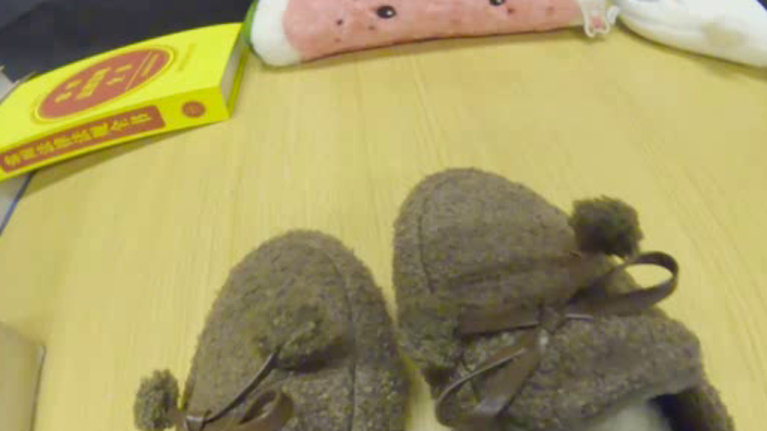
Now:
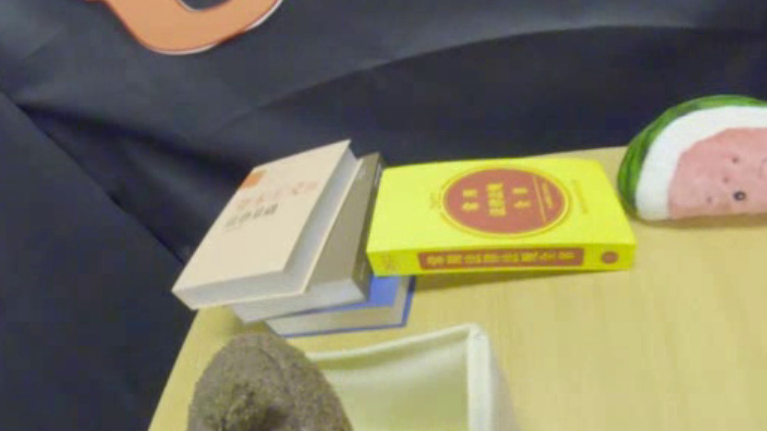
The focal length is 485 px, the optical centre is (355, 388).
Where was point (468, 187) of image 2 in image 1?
[77, 78]
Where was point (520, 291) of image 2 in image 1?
[97, 173]
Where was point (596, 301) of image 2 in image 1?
[176, 164]
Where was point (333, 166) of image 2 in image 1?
out of view
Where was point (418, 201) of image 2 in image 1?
[24, 104]
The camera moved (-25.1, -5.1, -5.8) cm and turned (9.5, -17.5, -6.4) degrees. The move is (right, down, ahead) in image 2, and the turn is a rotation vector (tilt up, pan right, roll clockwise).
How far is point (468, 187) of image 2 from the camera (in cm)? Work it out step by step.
In image 1: (77, 78)
Lens distortion: too large to triangulate
Depth ≈ 48.7 cm
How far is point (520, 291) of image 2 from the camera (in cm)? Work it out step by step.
In image 1: (97, 173)
Lens distortion: too large to triangulate
Depth ≈ 46.3 cm
